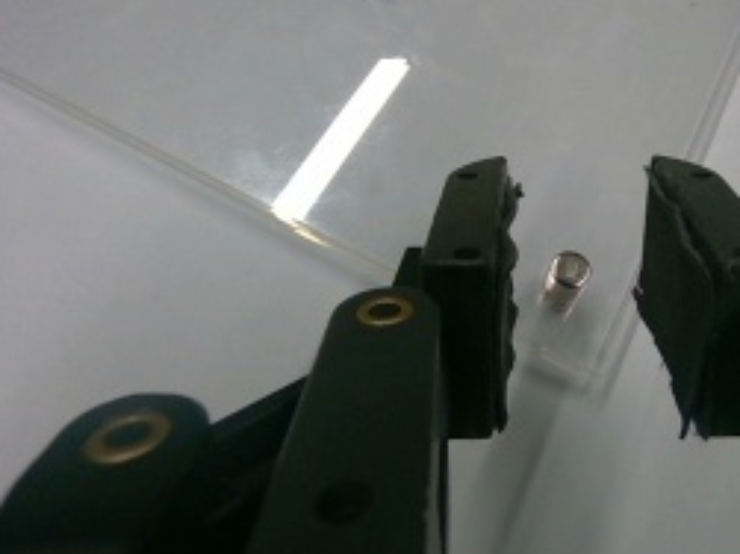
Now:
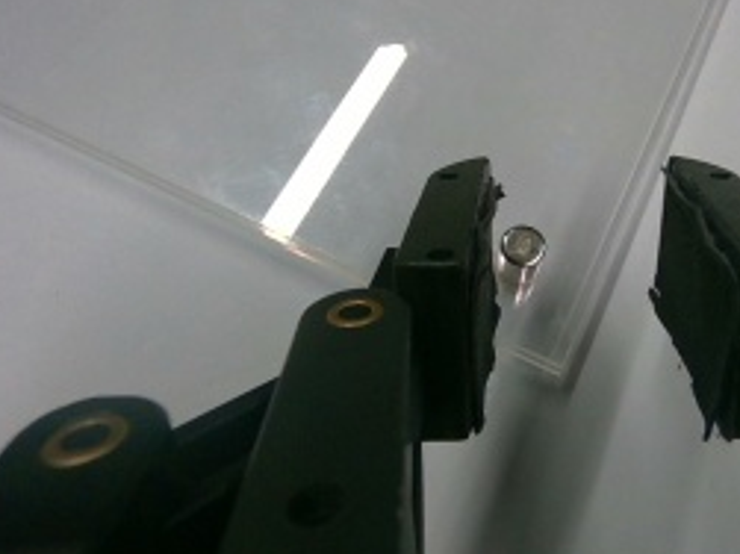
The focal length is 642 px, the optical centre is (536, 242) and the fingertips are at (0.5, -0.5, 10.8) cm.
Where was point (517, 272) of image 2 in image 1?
[567, 293]
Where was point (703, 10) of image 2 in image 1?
[724, 63]
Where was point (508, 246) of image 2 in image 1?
[558, 269]
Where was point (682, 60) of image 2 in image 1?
[704, 105]
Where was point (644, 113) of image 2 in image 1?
[669, 149]
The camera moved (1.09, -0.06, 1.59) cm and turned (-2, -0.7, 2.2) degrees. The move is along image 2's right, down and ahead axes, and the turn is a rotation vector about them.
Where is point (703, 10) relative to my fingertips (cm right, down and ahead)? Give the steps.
Match in image 1: (724, 63)
Lens distortion: small
Corrected for the turn = (724, 63) rotated by (2, 0.7, -2.2) degrees = (727, 31)
Parallax in x = 727 − 703 = 24 px
Pixels from centre = 727 − 536 = 191 px
Depth = (focal length × move right − pixels from centre × move ahead) ÷ parallax = (642 × 1.09 − 191 × 1.59) ÷ 24 = (699.78 − 303.69) ÷ 24 = 396.09 ÷ 24 = 16.5 cm
Right of the camera = (x − centre x) × depth ÷ focal length = (703 − 536) × 16.5 ÷ 642 = 4.3 cm
Down from the camera = (y − centre y) × depth ÷ focal length = (10 − 242) × 16.5 ÷ 642 = -6.0 cm
Offset = (right, down, depth) − fingertips = (4.3, -6.0, 16.5) − (0.5, -0.5, 10.8) = (3.8, -5.5, 5.7) cm
If I closed now, would that point be between the fingertips? no
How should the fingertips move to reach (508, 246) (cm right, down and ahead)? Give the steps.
Match in image 1: (558, 269)
Lens distortion: small
Corrected for the turn = (558, 269) rotated by (2, 0.7, -2.2) degrees = (566, 246)
Parallax in x = 566 − 508 = 58 px
Pixels from centre = 566 − 536 = 30 px
Depth = (focal length × move right − pixels from centre × move ahead) ÷ parallax = (642 × 1.09 − 30 × 1.59) ÷ 58 = (699.78 − 47.7) ÷ 58 = 652.08 ÷ 58 = 11.2 cm
Right of the camera = (x − centre x) × depth ÷ focal length = (508 − 536) × 11.2 ÷ 642 = -0.5 cm
Down from the camera = (y − centre y) × depth ÷ focal length = (246 − 242) × 11.2 ÷ 642 = 0.1 cm
Offset = (right, down, depth) − fingertips = (-0.5, 0.1, 11.2) − (0.5, -0.5, 10.8) = (-1.0, 0.6, 0.4) cm
If I closed now, would that point be between the fingertips? yes
